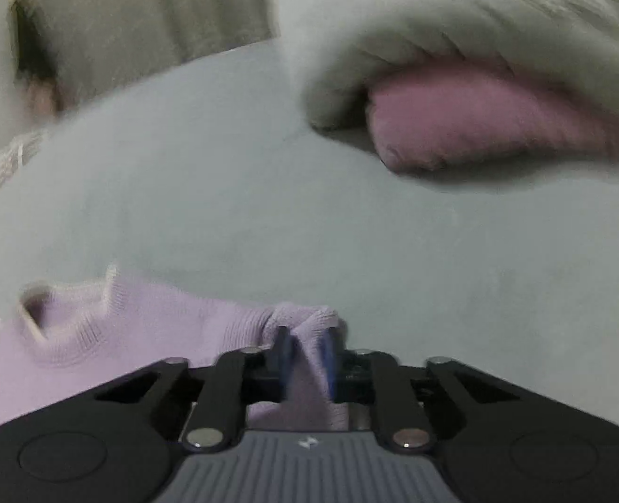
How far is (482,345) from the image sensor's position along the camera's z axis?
0.15m

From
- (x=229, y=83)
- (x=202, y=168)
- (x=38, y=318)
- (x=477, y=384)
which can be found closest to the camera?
(x=477, y=384)

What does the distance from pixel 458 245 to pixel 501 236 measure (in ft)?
0.10

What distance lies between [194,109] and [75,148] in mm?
377

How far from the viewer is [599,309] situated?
0.471ft

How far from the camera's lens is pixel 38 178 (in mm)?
620

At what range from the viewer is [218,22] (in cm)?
175.5

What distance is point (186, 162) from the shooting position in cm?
39.9

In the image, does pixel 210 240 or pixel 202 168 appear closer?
pixel 210 240

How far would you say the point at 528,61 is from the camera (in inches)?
7.32

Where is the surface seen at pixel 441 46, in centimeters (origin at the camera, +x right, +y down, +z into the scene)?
(9.3, -14.5, 20.5)

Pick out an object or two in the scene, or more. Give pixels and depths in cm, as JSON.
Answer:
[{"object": "collar", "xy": [69, 317], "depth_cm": 20.3}, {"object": "pink cushion", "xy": [474, 120], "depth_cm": 21.2}]

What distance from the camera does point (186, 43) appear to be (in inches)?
72.04

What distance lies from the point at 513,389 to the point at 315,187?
0.796 ft

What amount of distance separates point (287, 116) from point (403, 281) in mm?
314

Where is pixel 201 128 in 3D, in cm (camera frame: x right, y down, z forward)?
(-16.2, -18.4, 48.4)

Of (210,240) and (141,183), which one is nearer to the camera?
(210,240)

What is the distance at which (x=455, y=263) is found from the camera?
19.6cm
